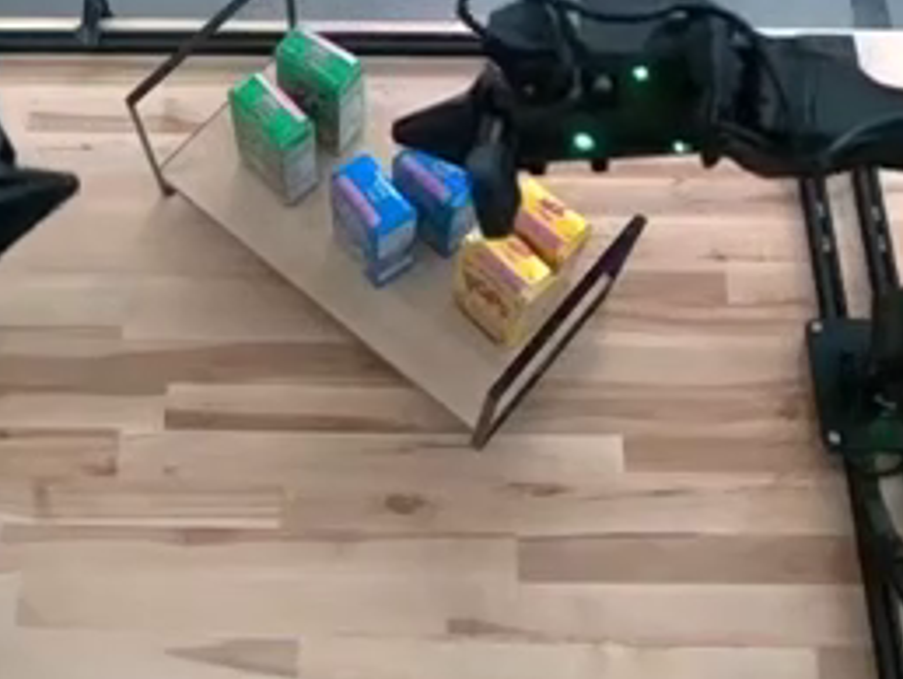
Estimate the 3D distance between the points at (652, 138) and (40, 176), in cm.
40.7
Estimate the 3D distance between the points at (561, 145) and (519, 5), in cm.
9.3
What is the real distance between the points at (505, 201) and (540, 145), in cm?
6.4
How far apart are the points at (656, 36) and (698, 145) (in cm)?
10.3
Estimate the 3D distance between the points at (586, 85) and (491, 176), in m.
0.093
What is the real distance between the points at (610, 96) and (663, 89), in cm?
5.5
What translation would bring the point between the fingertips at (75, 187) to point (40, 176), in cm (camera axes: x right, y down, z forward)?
-2.4, -0.7, 0.1
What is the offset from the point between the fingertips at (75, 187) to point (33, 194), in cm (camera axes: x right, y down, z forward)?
-2.5, 0.5, -1.1
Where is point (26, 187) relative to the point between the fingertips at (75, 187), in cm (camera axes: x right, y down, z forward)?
-3.2, 0.0, -0.7
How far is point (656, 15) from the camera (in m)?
0.624
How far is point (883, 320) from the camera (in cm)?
92.1
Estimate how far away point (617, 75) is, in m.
0.647
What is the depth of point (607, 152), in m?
0.712
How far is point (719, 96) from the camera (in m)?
0.651
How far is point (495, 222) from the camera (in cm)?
68.6
